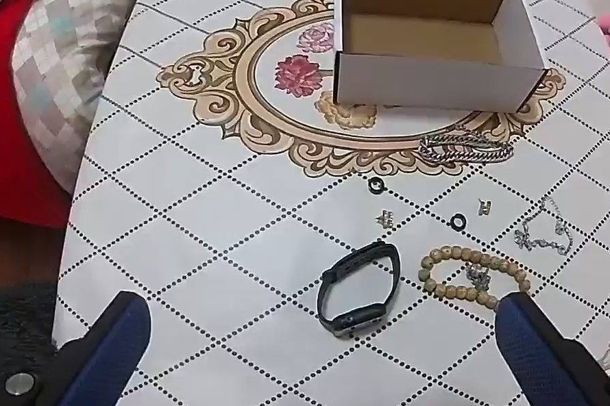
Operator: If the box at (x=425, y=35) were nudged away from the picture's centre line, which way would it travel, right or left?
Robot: Right
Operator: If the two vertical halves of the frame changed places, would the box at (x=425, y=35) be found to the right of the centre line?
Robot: No
